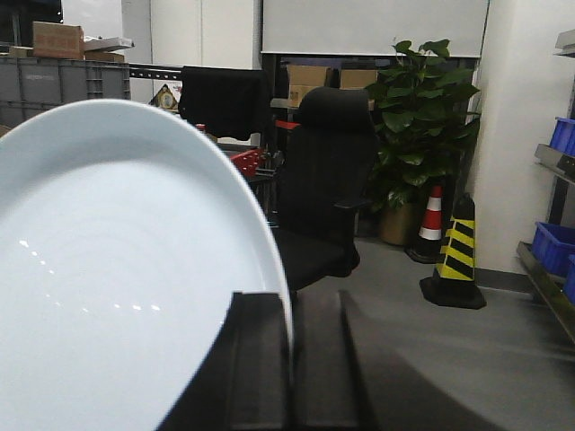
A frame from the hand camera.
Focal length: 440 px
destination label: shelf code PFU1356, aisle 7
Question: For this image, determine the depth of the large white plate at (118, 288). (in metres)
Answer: About 0.17 m

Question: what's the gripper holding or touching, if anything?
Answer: a white plate-like disc

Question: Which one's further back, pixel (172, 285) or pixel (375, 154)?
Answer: Pixel (375, 154)

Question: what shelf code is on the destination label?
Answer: the shelf code is PFU1356.

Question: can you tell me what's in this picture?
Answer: a big white round object fills the left foreground, with a black office chair, a leafy potted plant, safety cones and storage shelves in the room behind it.

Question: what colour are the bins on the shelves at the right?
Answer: blue

